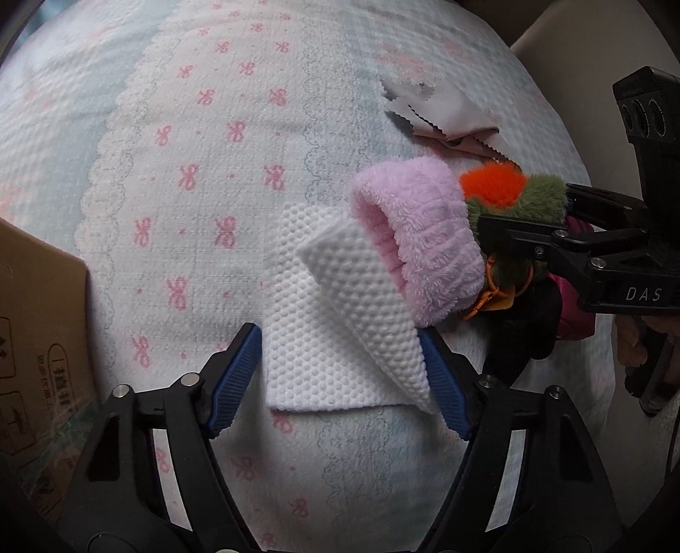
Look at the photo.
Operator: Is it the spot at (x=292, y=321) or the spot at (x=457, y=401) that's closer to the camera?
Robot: Pretty sure it's the spot at (x=457, y=401).
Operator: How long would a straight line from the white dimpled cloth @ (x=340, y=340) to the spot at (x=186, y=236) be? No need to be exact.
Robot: About 9 centimetres.
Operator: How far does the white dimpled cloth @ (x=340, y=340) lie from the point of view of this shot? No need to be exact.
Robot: Estimated at 12 centimetres.
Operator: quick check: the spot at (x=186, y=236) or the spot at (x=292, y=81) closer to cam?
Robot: The spot at (x=186, y=236) is the nearer one.
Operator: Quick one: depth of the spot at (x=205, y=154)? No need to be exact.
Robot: Around 12 centimetres.
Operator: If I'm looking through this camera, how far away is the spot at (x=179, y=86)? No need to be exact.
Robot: The spot at (x=179, y=86) sits about 12 centimetres away.
